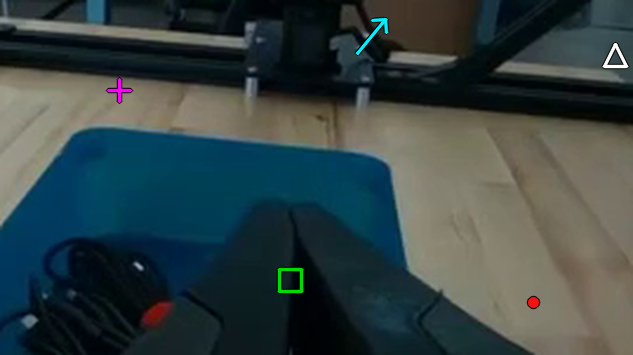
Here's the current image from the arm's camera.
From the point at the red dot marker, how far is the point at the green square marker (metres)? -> 0.40 m
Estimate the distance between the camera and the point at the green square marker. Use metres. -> 0.08 m
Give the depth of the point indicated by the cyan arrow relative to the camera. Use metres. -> 2.35 m
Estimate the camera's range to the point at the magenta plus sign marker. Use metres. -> 0.71 m
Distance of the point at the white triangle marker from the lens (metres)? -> 3.48 m
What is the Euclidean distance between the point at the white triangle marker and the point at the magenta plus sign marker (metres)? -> 3.19 m
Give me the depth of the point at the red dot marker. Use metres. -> 0.46 m
